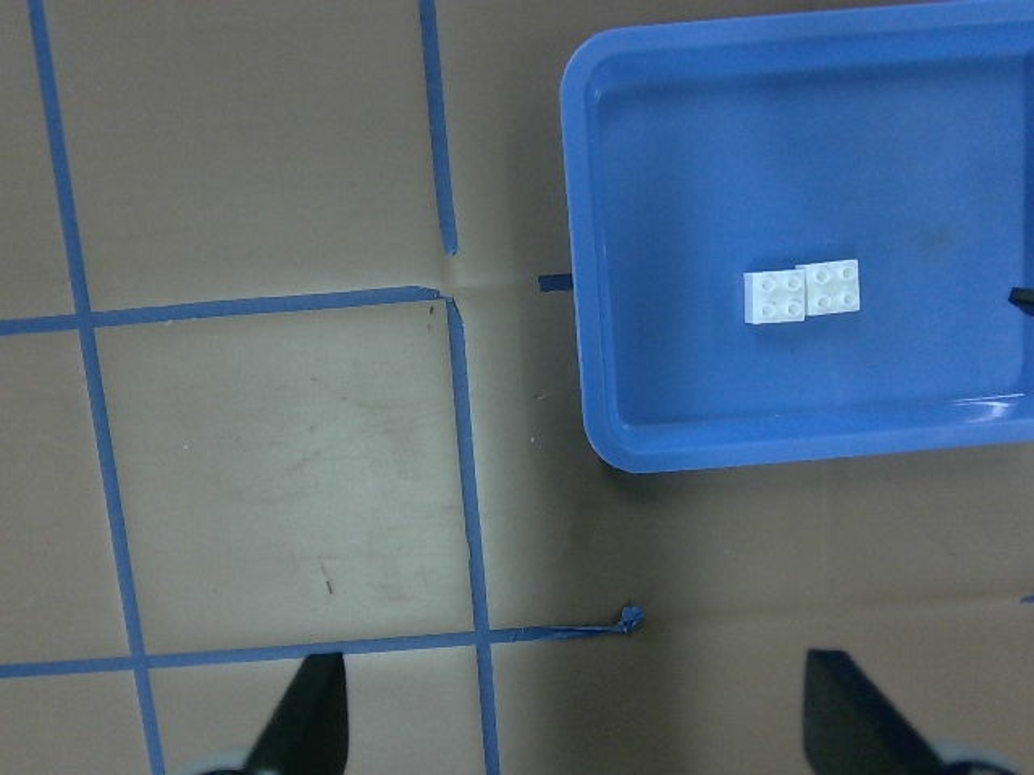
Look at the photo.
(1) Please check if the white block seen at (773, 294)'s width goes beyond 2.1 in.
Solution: no
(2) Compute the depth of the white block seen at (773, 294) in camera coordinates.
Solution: It's roughly 47 cm from the lens.
